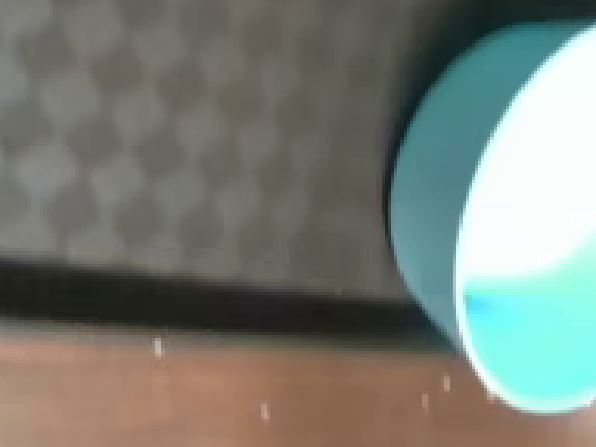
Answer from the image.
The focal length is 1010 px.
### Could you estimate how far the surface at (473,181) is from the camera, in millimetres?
around 262 millimetres

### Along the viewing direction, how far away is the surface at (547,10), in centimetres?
around 31.6 centimetres

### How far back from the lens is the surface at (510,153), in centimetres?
around 32.3 centimetres

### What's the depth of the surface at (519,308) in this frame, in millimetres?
around 340 millimetres

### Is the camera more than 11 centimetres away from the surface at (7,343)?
yes

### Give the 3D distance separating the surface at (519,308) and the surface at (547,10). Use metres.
around 0.101 metres

